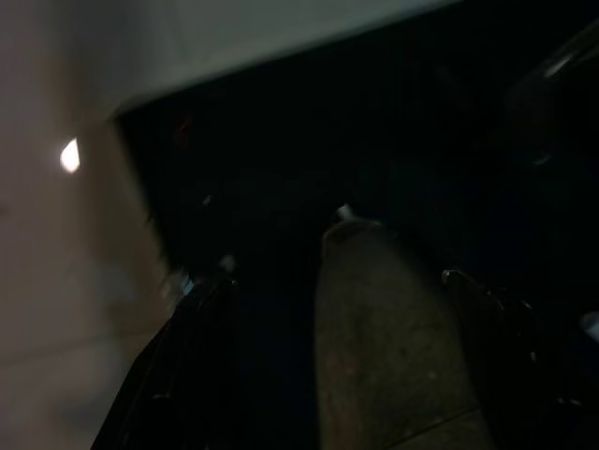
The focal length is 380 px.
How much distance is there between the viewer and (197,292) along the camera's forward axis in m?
0.09

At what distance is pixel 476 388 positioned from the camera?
0.09 m

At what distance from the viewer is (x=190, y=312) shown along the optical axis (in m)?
0.08

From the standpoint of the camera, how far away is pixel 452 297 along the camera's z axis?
10.3cm

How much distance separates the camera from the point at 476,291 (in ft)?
0.30

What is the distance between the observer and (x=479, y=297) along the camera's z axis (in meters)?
0.09

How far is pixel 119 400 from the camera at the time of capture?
6.6 cm

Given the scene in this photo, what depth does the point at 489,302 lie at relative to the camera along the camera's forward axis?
0.280ft

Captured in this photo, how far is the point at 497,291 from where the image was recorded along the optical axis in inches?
3.38
